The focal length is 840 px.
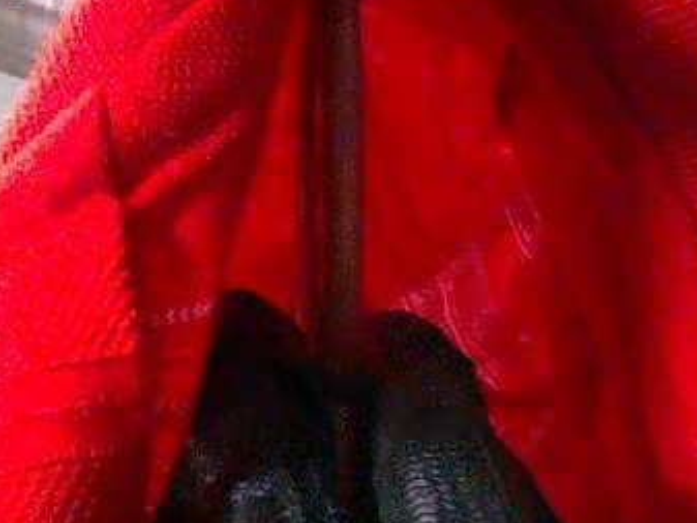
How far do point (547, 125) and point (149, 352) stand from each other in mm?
72

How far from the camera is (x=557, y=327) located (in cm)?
12.3

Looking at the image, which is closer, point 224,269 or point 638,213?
point 224,269

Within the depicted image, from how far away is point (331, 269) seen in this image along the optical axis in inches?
3.22

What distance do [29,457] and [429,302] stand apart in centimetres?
8.2

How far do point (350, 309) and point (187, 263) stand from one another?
0.068 feet

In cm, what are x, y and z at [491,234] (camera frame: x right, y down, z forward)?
(2.1, -0.4, 12.5)

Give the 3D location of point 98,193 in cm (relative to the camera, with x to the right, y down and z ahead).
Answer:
(-1.9, -0.5, 6.1)

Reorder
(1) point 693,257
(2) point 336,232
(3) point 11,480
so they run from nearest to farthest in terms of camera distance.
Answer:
(3) point 11,480, (2) point 336,232, (1) point 693,257

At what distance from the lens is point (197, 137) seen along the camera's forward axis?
0.07m

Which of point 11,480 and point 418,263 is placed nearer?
point 11,480

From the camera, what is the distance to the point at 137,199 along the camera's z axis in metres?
0.06

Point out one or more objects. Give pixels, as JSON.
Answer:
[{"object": "thin dark hanger rod", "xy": [331, 89]}]

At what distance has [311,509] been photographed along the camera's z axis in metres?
0.06

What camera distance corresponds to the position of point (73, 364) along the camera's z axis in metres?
0.06

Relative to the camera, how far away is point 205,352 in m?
0.07

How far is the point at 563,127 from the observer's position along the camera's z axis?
0.373ft

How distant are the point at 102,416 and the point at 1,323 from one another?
0.01 metres
